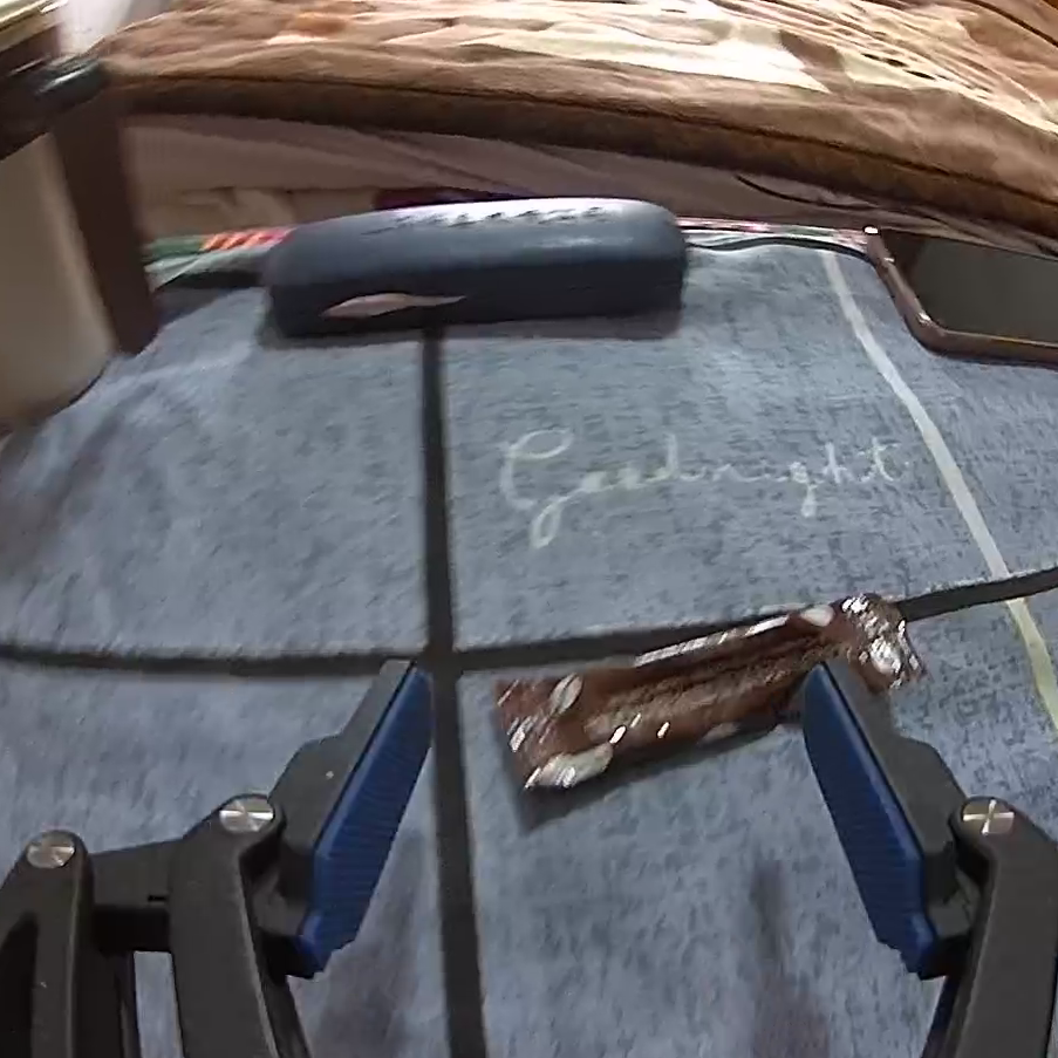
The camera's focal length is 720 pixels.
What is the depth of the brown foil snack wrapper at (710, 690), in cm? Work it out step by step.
Real span ≈ 2.3 cm
Opposite edges: (697, 638), (723, 740)
Apparent span = sqrt((723 - 697)^2 + (740 - 638)^2) = 105 px
Distance = focal length * real span / apparent span = 720 * 2.3 / 105 = 15.8 cm
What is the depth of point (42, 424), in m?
0.178
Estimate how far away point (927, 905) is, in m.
0.065
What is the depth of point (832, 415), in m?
0.220
